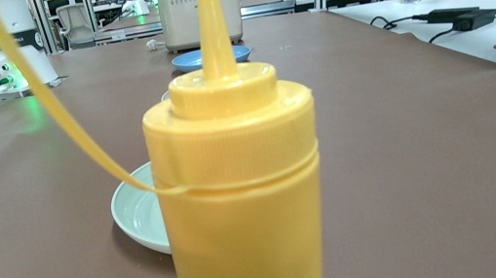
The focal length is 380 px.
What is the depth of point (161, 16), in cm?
113.4
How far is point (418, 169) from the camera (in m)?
0.387
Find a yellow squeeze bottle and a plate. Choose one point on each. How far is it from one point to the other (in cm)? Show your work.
Yellow squeeze bottle: at (232, 136), depth ≈ 10.5 cm
Plate: at (134, 207), depth ≈ 38.7 cm
Gap across the image ≈ 8.2 cm
Depth gap = 38.7 − 10.5 = 28.2 cm
Total distance = √(gap across the image² + depth gap²) = √(8.2² + 28.2²) = 29.4 cm
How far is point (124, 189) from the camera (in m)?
0.400
